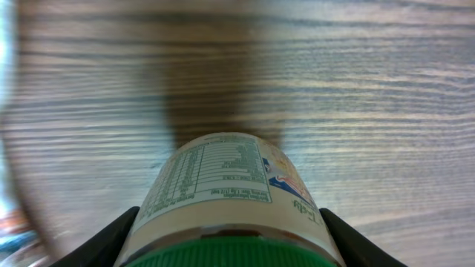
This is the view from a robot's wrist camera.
Input: From the tips of the fingers, how far is it to the lid? Give it in cm. No need to be exact.
Output: 4 centimetres
